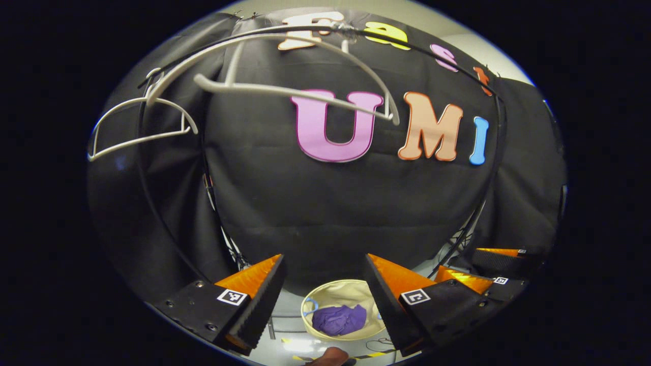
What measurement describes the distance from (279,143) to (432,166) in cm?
58.4

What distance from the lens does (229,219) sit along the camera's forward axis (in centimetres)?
57.0

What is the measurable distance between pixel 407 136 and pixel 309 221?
0.511m

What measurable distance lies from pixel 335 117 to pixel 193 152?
1.696ft

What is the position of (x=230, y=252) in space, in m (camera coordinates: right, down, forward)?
(-0.481, 0.385, 0.654)

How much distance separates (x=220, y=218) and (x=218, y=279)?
1.092 ft

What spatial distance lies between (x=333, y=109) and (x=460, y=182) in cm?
66.8

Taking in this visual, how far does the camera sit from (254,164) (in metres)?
0.523

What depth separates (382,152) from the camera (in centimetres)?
53.8

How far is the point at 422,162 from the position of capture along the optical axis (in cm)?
53.9

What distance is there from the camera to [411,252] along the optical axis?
0.702 metres

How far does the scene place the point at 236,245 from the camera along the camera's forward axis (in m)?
0.624

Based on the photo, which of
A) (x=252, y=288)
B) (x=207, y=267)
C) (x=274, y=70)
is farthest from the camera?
(x=207, y=267)

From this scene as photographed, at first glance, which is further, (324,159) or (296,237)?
(296,237)

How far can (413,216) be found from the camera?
2.025ft

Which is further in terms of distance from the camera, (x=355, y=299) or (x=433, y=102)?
(x=355, y=299)

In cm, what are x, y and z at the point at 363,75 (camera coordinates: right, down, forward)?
(13.0, -42.6, 42.5)

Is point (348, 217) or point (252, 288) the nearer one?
point (252, 288)

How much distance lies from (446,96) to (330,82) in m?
0.471

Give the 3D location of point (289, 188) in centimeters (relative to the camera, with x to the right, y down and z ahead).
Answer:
(-12.8, 1.1, 57.1)

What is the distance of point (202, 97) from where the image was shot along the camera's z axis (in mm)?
349

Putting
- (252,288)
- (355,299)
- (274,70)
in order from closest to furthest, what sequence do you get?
(252,288) → (274,70) → (355,299)

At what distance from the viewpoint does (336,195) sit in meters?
0.589
